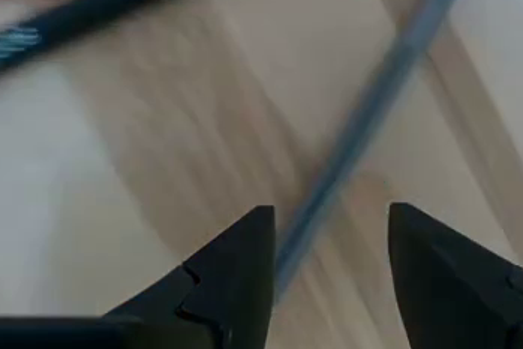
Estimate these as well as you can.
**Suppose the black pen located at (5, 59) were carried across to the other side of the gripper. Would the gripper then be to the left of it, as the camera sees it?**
yes

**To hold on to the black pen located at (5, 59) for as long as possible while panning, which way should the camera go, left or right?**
left

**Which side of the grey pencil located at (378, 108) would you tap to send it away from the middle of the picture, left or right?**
left

